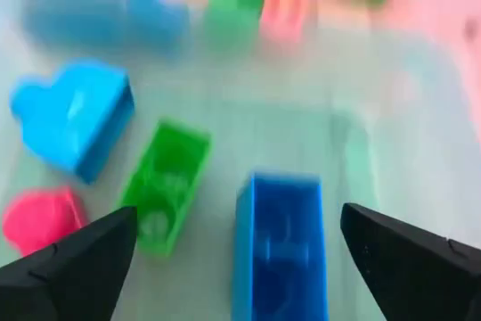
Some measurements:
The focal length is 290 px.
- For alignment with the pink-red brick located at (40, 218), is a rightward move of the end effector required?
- No
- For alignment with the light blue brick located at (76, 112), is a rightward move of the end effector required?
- No
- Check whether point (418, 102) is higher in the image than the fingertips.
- Yes.
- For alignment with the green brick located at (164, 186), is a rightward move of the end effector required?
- No
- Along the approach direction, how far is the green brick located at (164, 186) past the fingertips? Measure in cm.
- Still 3 cm.
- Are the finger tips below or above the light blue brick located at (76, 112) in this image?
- In the image, the finger tips are below the light blue brick located at (76, 112).
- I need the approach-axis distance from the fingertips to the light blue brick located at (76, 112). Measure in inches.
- 2 in or so.
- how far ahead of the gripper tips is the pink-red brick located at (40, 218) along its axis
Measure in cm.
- The pink-red brick located at (40, 218) is 2 cm ahead.
